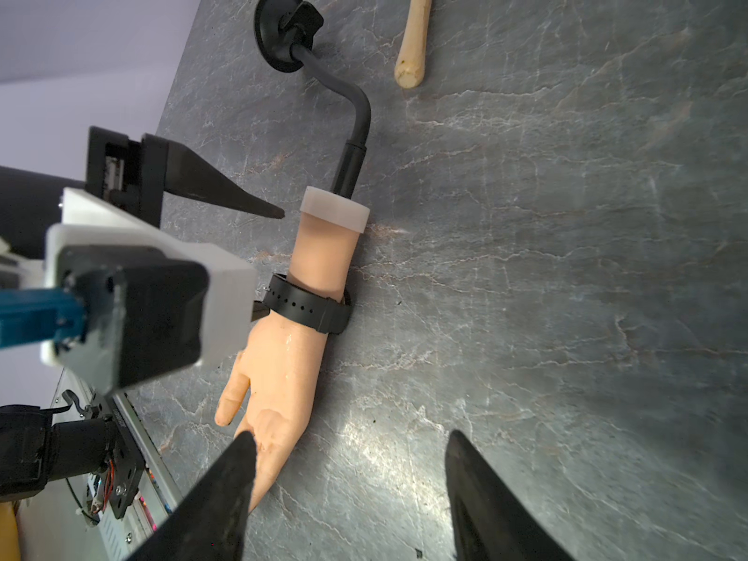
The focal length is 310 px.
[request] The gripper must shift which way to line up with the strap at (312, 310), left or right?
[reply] Left.
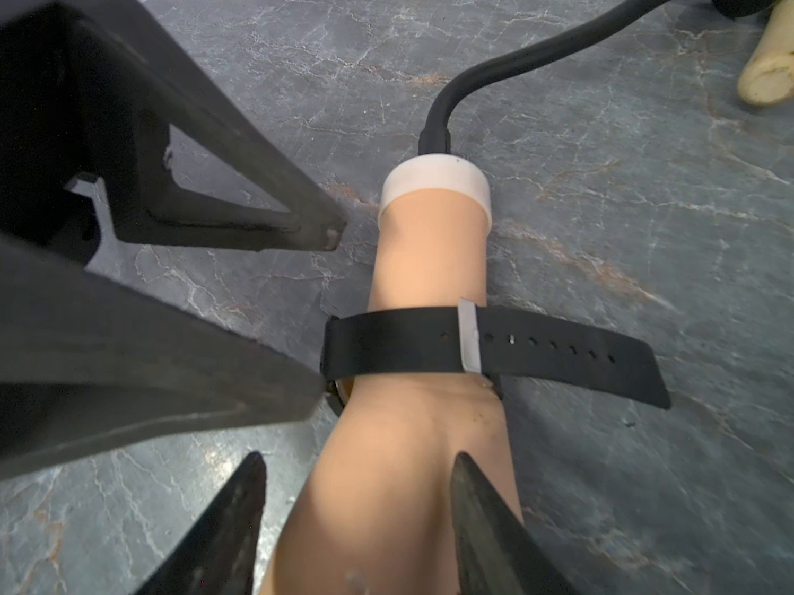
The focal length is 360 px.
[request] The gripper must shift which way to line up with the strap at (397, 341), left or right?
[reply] Right.
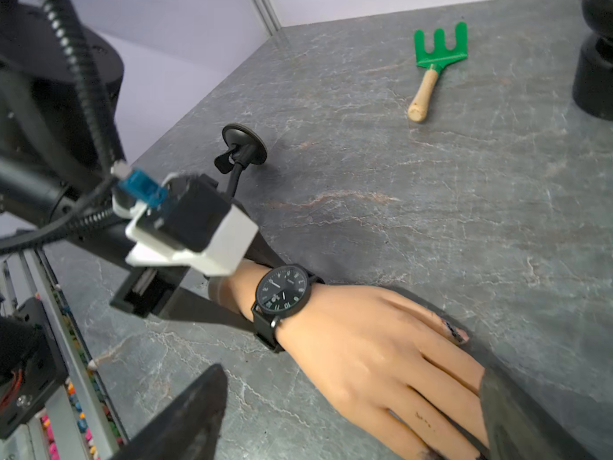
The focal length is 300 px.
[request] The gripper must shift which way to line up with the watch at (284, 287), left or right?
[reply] Left.
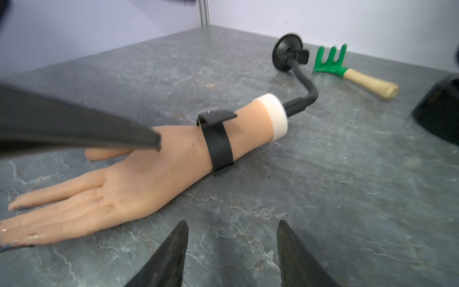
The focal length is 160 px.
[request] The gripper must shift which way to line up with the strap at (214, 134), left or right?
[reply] Left.
